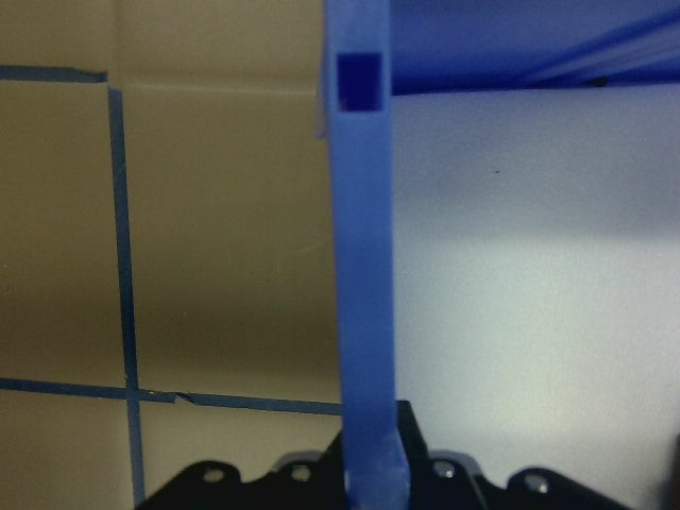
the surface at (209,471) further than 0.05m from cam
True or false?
True.

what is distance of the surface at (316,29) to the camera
About 0.327m.

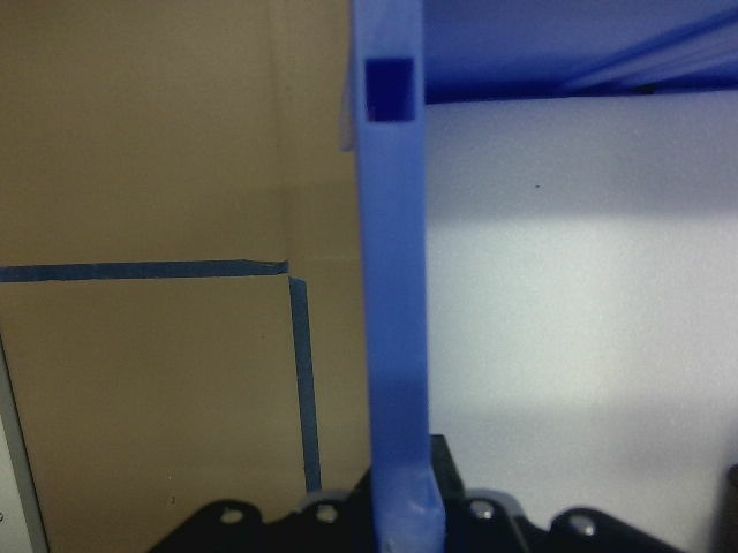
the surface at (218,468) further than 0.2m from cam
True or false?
True.

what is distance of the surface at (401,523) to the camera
About 0.108m.

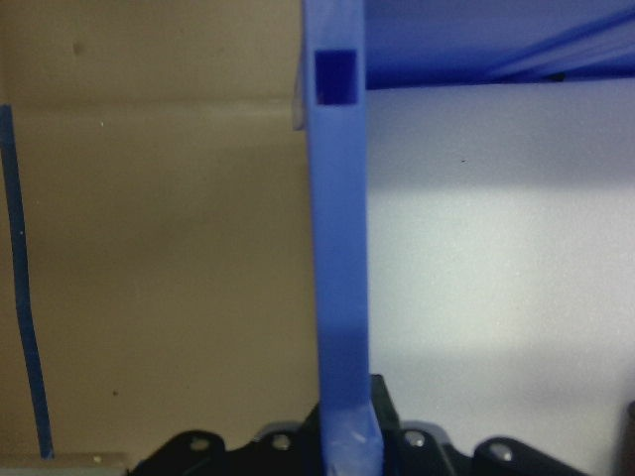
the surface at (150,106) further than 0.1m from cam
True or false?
True.

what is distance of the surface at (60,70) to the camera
About 0.283m.

